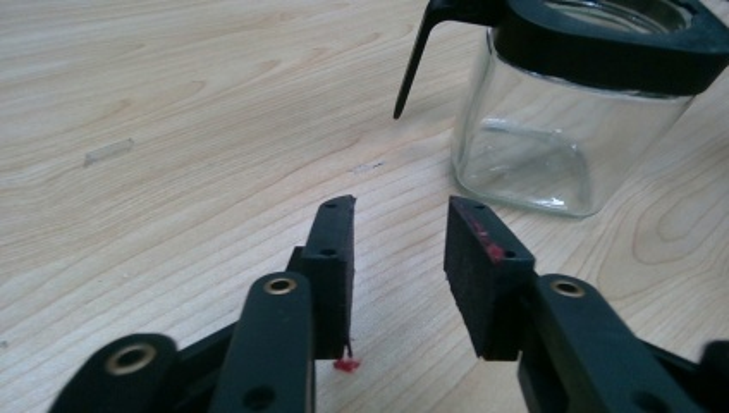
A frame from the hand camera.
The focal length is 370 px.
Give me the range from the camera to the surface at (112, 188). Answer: around 16.6 cm
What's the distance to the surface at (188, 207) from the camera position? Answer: around 16.2 cm
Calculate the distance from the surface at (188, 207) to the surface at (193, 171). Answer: around 2.3 cm
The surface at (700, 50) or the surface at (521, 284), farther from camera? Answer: the surface at (700, 50)
